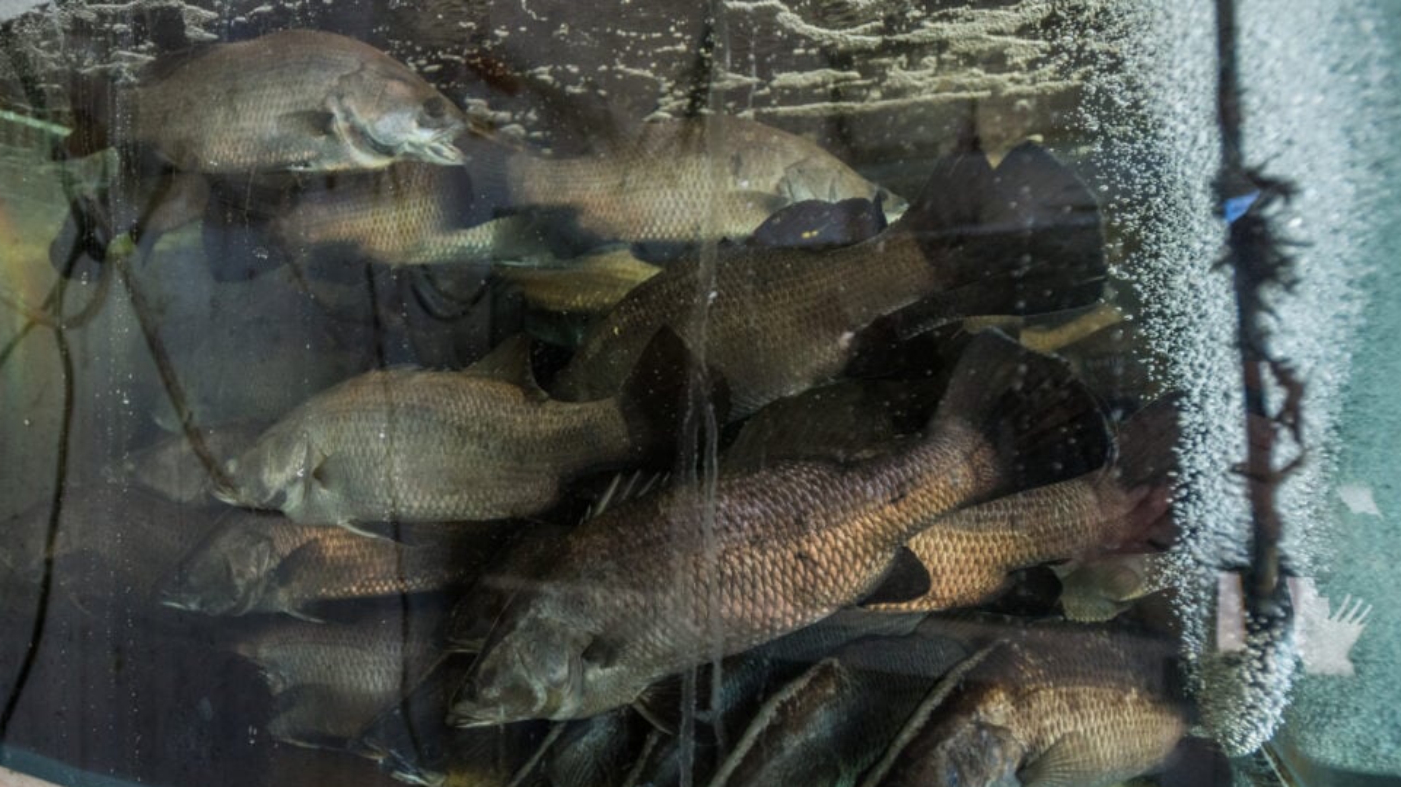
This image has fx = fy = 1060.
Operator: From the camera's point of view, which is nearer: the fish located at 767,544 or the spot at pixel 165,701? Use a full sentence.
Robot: Of the fish located at 767,544 and the spot at pixel 165,701, the lower depth value goes to the fish located at 767,544.
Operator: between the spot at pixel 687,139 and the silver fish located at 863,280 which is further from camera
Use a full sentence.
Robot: In terms of distance to the camera, between the spot at pixel 687,139 and the silver fish located at 863,280 the larger belongs to the spot at pixel 687,139.
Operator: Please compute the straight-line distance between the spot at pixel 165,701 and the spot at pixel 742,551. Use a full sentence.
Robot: Measured point to point, the spot at pixel 165,701 and the spot at pixel 742,551 are 27.3 inches apart.
